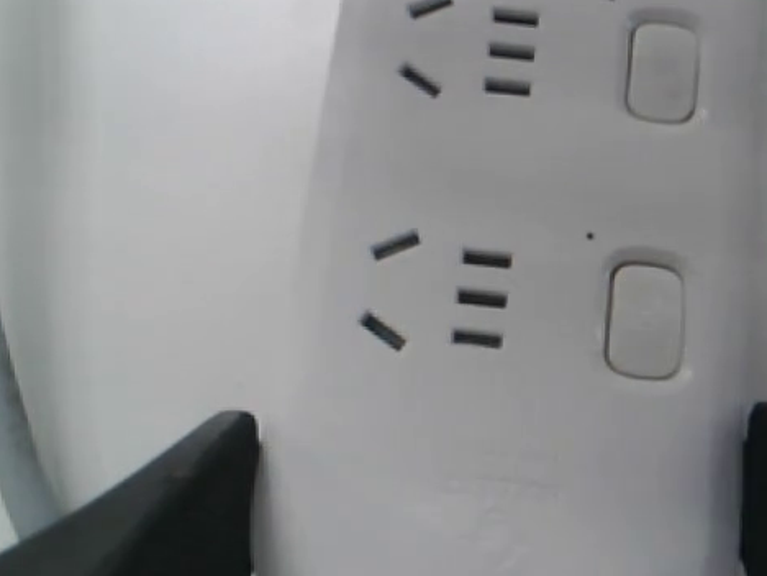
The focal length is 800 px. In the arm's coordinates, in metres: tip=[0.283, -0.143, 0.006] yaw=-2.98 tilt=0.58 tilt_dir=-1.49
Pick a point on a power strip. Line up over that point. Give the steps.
Power strip: pixel (513, 484)
Where the gripper would land: (503, 498)
Gap right in the picture ~ 0.000 m
Gap up in the picture ~ 0.002 m
Picture right, in the arm's axes = (cos(yaw), sin(yaw)) = (cos(-2.98), sin(-2.98)) = (-0.987, -0.161)
Picture up, in the arm's axes = (-sin(yaw), cos(yaw)) = (0.161, -0.987)
Move = gap right * picture right + gap up * picture up = 0.000 * (-0.987, -0.161) + 0.002 * (0.161, -0.987) = (0.000, -0.002) m
Target = tip + move = (0.283, -0.143) + (0.000, -0.002) = (0.283, -0.145) m
Length of the move = sqrt(0.000**2 + (-0.002)**2) = 0.002 m
Lined up to begin with (within 0.02 m)? 0.002 < 0.02, so yes
